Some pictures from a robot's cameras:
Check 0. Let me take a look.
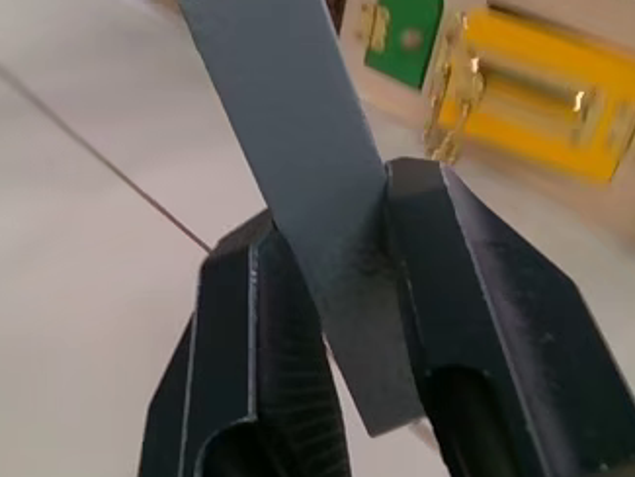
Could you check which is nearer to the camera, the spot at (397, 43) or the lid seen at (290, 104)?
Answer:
The lid seen at (290, 104), it seems.
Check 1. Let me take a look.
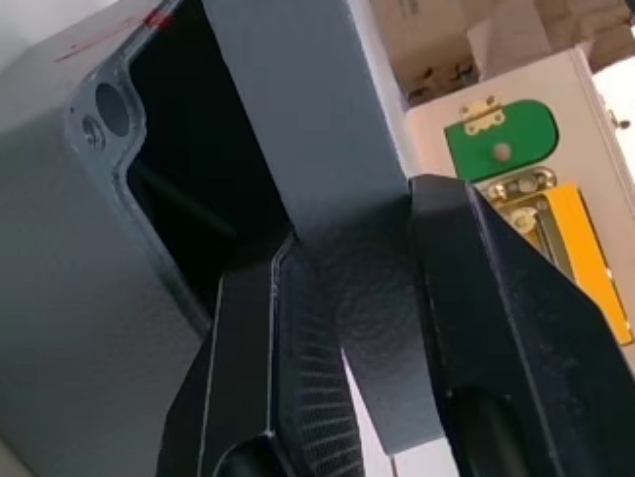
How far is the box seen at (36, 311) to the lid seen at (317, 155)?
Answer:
That's roughly 4.2cm.
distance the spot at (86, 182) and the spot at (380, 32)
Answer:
Roughly 50.4cm.
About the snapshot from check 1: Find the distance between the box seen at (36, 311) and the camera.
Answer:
It's roughly 9.7cm from the lens.
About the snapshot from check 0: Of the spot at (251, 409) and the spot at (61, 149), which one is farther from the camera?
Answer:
The spot at (61, 149) is further.
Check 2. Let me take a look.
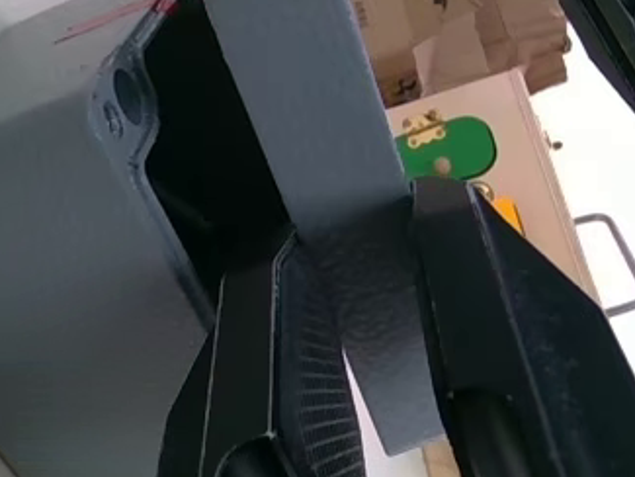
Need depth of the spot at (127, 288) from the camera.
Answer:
Maybe 9.7cm.
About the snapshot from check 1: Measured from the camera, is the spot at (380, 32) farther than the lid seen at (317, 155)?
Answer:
Yes
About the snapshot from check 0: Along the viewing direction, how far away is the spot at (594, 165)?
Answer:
40.2cm.
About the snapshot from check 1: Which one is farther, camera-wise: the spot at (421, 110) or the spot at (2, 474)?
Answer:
The spot at (421, 110) lies farther out.
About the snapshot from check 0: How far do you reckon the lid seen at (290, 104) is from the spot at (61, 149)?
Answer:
Close to 29.3cm.
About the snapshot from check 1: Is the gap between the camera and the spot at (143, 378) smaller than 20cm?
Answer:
Yes
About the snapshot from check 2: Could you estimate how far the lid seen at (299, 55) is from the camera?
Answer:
8.8cm, roughly.
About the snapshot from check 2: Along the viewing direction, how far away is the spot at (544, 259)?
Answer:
That's 7.6cm.
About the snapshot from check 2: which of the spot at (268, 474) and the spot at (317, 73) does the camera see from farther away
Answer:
Looks like the spot at (317, 73).
